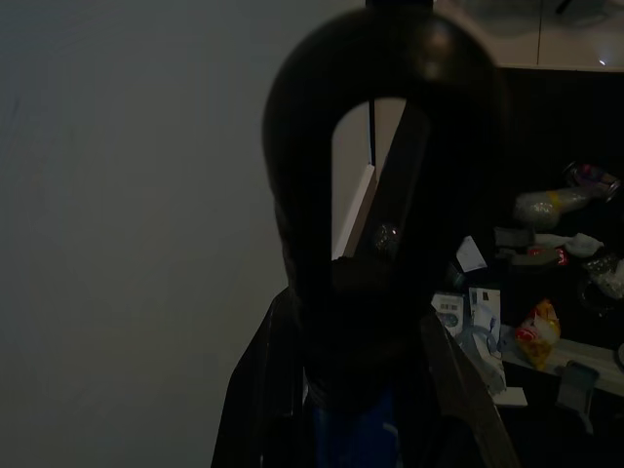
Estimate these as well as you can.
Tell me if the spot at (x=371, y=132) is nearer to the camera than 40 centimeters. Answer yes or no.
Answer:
no
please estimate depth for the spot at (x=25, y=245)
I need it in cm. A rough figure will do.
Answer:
23 centimeters
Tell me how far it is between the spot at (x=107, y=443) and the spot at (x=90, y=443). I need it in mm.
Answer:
18 millimeters
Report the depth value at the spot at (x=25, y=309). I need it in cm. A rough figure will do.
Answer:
24 centimeters
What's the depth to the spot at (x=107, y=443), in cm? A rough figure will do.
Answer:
31 centimeters
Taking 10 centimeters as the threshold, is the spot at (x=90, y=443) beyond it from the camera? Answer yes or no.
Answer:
yes
